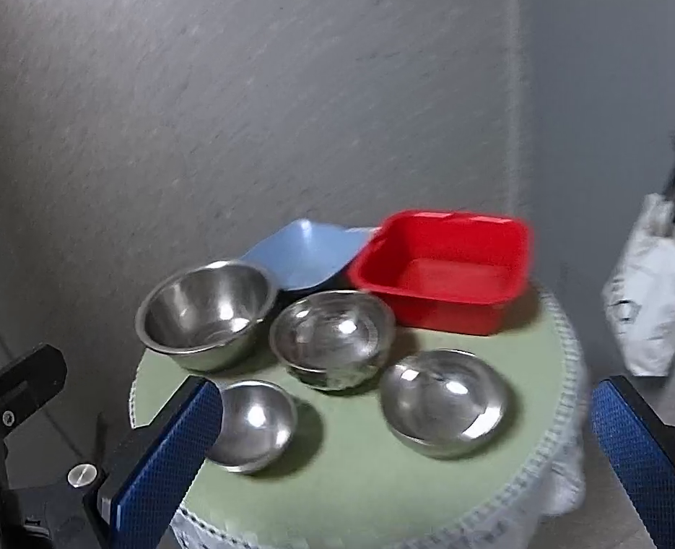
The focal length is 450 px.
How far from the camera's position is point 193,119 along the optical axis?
4.071 feet

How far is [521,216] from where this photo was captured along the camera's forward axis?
166.9 centimetres

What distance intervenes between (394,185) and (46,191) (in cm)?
119.5

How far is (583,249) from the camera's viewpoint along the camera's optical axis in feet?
4.502

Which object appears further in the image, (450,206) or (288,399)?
(450,206)

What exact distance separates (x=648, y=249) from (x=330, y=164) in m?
0.991

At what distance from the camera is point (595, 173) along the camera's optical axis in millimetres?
1211

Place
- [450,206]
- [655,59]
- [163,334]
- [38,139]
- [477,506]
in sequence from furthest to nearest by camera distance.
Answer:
[450,206] → [38,139] → [655,59] → [163,334] → [477,506]

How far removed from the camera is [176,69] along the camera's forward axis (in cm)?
115.4

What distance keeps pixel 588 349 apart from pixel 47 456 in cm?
211.6

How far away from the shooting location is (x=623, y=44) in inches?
36.12

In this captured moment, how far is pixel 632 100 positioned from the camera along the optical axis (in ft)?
3.157

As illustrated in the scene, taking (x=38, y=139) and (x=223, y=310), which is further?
(x=38, y=139)

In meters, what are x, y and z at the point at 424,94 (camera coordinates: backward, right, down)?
(-1.378, 0.277, -0.599)

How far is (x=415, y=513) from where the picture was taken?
1.157 ft

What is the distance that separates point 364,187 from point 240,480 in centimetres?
121.1

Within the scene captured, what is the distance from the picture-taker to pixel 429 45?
129.7cm

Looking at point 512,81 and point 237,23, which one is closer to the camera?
point 237,23

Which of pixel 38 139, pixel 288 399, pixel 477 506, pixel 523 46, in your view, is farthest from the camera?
pixel 523 46

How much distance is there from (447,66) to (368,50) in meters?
0.286

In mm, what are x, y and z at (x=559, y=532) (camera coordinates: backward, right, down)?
(-1061, 632, 798)

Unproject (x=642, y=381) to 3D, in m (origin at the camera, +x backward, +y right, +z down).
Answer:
(-1.130, 0.939, 0.355)

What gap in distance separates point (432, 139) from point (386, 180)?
0.216 meters
